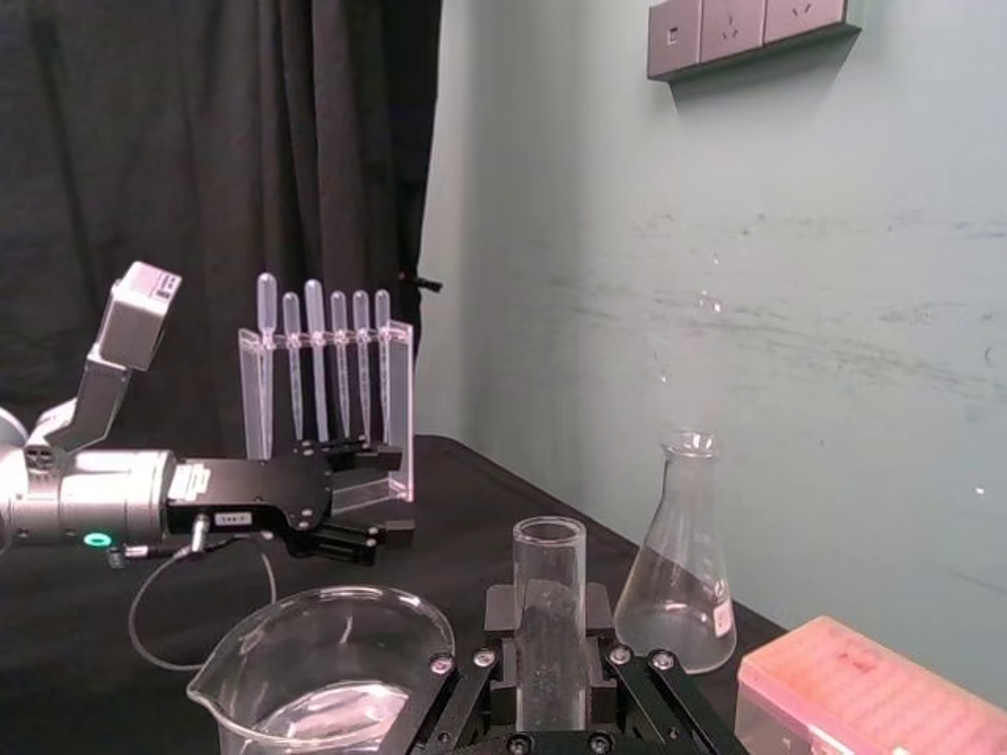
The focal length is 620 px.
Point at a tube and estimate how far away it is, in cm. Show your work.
Pixel: (551, 543)
Endpoints: (516, 624), (584, 623)
Size in pixels = √((584 - 516)² + (624 - 623)²) = 68 px
Physical size ≈ 1.6 cm
Depth = focal length · physical size / size in pixels = 620 · 1.6 / 68 = 14.6 cm
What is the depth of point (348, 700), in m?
0.299
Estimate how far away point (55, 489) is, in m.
0.344
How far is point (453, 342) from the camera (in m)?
1.418
